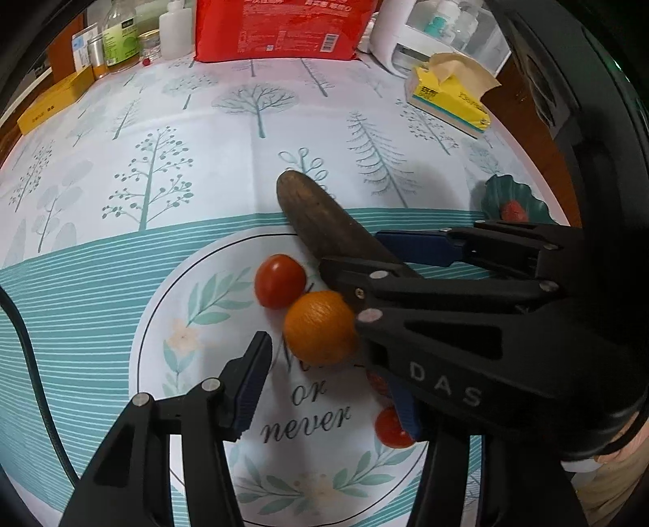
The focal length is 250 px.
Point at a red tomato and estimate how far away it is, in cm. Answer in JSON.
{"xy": [280, 280], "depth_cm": 12.7}
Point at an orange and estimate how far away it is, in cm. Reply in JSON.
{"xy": [319, 328], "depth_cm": 11.0}
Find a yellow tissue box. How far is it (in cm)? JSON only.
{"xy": [446, 101], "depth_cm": 27.2}
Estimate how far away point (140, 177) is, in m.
0.155
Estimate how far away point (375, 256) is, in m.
0.129
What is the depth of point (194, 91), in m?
0.214
